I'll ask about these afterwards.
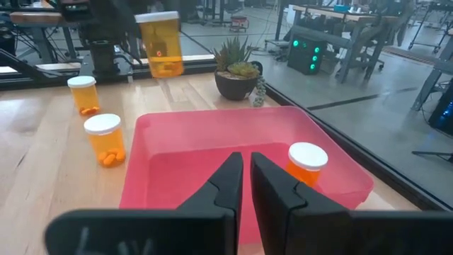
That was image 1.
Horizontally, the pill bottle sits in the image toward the left.
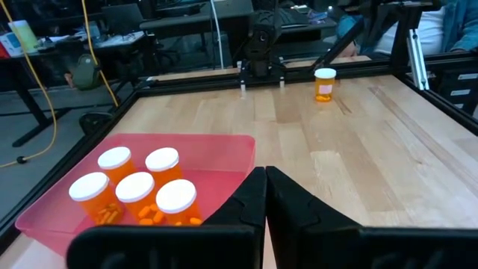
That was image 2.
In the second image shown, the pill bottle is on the left.
